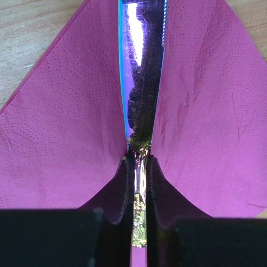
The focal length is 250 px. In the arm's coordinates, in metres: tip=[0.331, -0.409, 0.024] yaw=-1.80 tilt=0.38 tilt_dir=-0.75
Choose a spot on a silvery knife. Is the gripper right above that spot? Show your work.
Silvery knife: at (141, 76)
Spot straight below the gripper: (137, 152)
Error right in the picture ~ -0.001 m
Error up in the picture ~ 0.054 m
Picture right, in the arm's axes = (cos(yaw), sin(yaw)) = (cos(-1.80), sin(-1.80)) = (-0.227, -0.974)
Picture up, in the arm's axes = (-sin(yaw), cos(yaw)) = (0.974, -0.227)
Move = error right * picture right + error up * picture up = -0.001 * (-0.227, -0.974) + 0.054 * (0.974, -0.227) = (0.053, -0.011) m
Target = tip + move = (0.331, -0.409) + (0.053, -0.011) = (0.384, -0.420) m
Length of the move = sqrt(0.053**2 + (-0.011)**2) = 0.054 m
Lined up (within 0.02 m)? 0.054 >= 0.02, so no
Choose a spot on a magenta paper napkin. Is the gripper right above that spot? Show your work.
Magenta paper napkin: at (36, 151)
Spot straight below the gripper: (137, 152)
Error right in the picture ~ -0.059 m
Error up in the picture ~ 0.008 m
Picture right, in the arm's axes = (cos(yaw), sin(yaw)) = (cos(-1.80), sin(-1.80)) = (-0.227, -0.974)
Picture up, in the arm's axes = (-sin(yaw), cos(yaw)) = (0.974, -0.227)
Move = error right * picture right + error up * picture up = -0.059 * (-0.227, -0.974) + 0.008 * (0.974, -0.227) = (0.021, 0.056) m
Target = tip + move = (0.331, -0.409) + (0.021, 0.056) = (0.352, -0.353) m
Length of the move = sqrt(0.021**2 + 0.056**2) = 0.060 m
Lined up (within 0.02 m)? 0.060 >= 0.02, so no
